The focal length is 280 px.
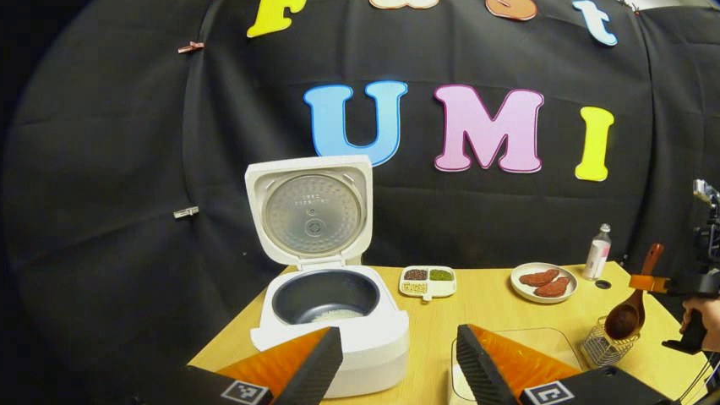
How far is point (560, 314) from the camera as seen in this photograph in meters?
0.473

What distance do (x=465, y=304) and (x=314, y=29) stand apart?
106.1cm

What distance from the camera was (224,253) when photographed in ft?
3.151

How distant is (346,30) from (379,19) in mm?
117

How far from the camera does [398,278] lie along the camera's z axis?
0.769 m

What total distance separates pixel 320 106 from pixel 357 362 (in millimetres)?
783

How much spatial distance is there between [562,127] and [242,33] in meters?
1.191

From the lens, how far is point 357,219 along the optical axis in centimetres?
55.0

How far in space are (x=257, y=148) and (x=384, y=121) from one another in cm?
43.8

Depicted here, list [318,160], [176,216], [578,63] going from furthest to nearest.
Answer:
[176,216] → [578,63] → [318,160]

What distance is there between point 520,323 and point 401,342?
0.356m

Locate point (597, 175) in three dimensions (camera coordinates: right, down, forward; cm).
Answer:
(80.8, -11.5, 66.0)

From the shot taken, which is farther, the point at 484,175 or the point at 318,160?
the point at 484,175

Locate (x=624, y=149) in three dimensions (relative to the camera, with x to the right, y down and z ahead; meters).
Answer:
(0.941, -0.236, 0.609)

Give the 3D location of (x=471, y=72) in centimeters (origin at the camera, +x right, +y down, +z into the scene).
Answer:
(32.8, -46.5, 69.8)

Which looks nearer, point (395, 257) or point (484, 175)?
point (484, 175)

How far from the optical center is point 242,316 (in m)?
0.596

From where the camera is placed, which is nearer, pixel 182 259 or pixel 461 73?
pixel 461 73

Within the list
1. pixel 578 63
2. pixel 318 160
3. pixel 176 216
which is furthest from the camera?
pixel 176 216

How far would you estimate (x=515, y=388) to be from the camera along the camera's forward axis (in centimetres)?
6.3

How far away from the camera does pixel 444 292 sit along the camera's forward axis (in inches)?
25.54

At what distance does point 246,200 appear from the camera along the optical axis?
91.2 centimetres

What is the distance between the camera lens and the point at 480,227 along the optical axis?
2.617 ft
